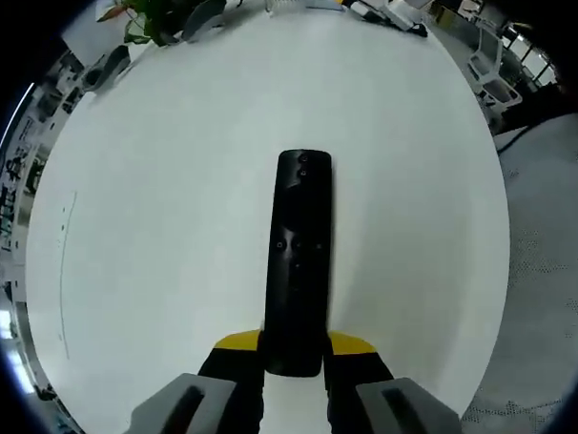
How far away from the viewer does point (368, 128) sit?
0.151 m

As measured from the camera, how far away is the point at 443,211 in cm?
12.8

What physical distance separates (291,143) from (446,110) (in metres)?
0.196

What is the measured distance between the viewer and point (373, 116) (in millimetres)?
155

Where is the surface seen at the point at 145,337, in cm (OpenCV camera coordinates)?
(-12.7, 10.0, 11.8)

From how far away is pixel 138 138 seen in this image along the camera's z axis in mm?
175

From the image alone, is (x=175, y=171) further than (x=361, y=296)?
Yes

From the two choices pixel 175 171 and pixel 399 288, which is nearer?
pixel 399 288

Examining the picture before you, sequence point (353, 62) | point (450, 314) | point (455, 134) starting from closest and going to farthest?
1. point (450, 314)
2. point (455, 134)
3. point (353, 62)

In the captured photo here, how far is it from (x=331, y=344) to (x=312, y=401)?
0.072 m

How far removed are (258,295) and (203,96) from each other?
0.207 meters

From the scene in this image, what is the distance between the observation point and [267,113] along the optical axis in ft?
0.533

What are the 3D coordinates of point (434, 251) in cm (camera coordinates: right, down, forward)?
(10.9, 2.4, 12.0)

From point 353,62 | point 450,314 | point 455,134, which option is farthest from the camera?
point 353,62

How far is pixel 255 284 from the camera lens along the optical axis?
0.125m

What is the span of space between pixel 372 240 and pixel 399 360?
93 mm

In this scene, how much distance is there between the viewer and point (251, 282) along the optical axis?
4.94 inches

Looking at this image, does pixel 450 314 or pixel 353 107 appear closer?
pixel 450 314

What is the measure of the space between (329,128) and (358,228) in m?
0.086

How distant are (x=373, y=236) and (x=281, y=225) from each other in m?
0.063

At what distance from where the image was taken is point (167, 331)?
0.119 m

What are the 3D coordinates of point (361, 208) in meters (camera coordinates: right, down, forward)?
(0.050, -0.006, 0.133)

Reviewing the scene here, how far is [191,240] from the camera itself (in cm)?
13.6
